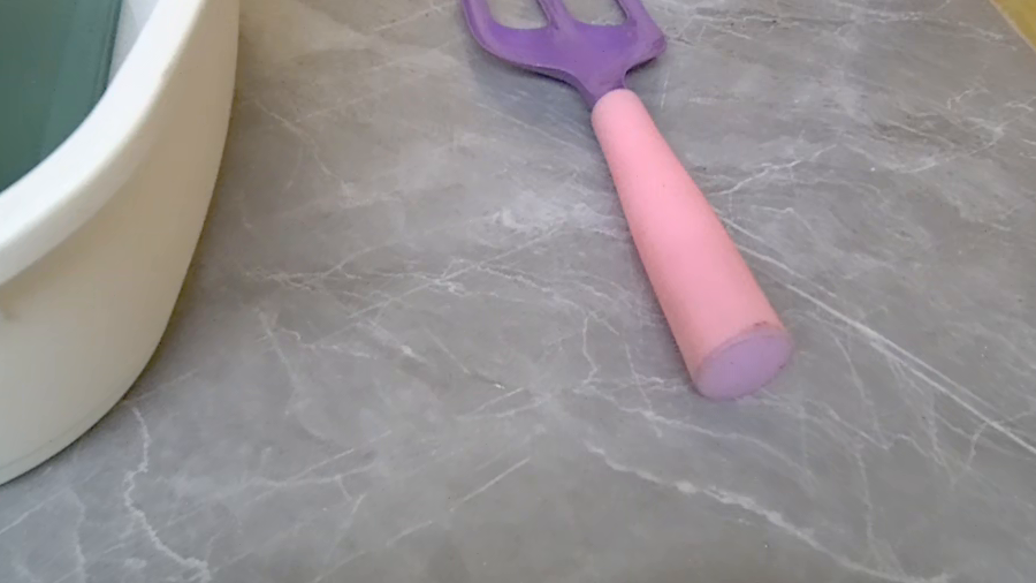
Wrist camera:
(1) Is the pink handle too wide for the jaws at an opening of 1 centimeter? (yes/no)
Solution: yes
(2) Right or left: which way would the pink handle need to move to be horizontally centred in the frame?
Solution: left
